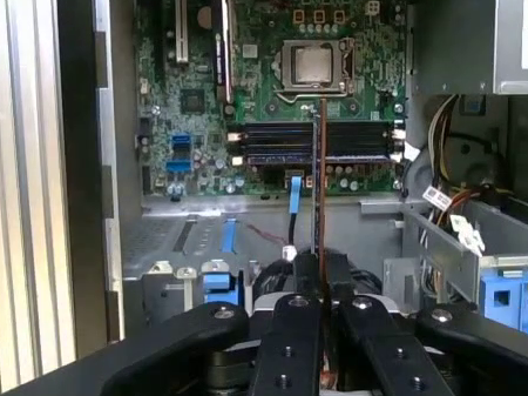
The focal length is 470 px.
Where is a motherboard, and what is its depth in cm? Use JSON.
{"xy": [312, 13], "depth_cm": 42.0}
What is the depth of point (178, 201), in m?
0.436
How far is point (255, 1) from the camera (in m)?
0.415
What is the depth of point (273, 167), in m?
0.429
